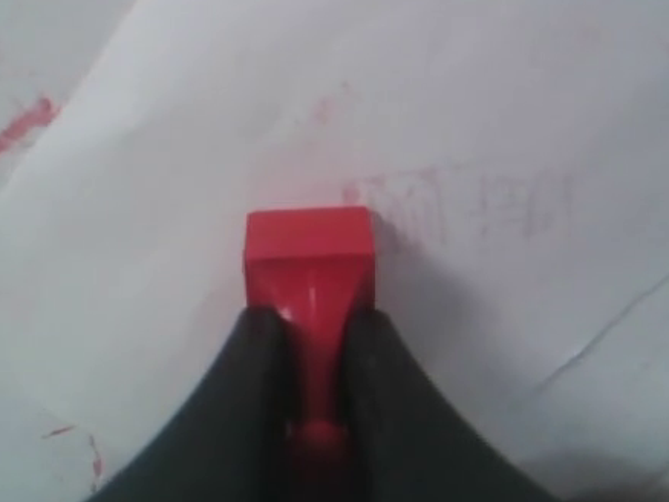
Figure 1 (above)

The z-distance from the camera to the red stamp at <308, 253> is 0.109 meters.
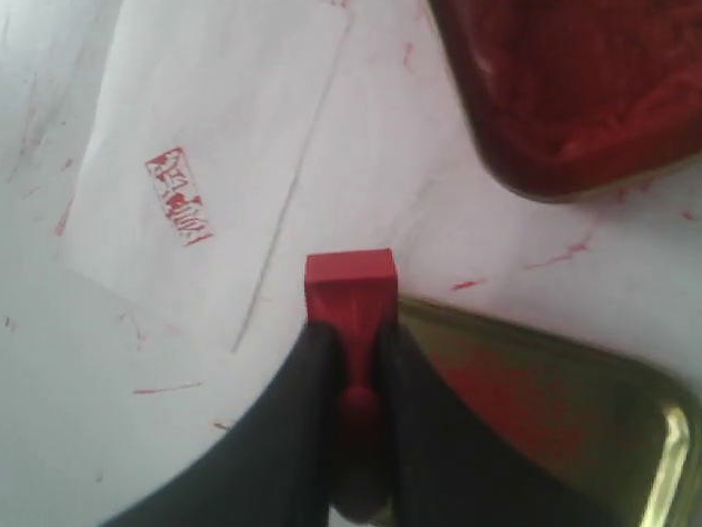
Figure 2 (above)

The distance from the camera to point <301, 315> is 0.216 meters.
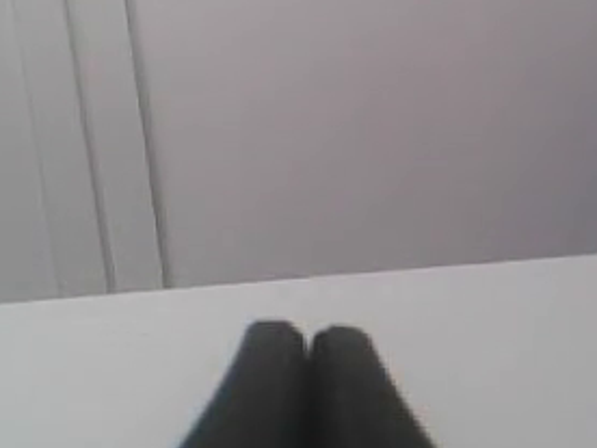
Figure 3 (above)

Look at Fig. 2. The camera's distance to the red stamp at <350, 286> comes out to 0.112 meters.
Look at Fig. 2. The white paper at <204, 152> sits 0.226 meters from the camera.
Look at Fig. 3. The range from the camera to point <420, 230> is 1.088 meters.
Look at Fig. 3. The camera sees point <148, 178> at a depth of 1.100 meters.
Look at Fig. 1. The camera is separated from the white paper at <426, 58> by 0.104 meters.
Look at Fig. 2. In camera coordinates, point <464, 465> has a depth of 0.070 meters.
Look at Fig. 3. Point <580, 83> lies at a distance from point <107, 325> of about 0.543 meters.
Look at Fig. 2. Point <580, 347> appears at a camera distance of 0.175 meters.
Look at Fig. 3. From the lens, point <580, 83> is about 1.027 meters away.
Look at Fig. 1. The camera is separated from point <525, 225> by 0.119 meters.
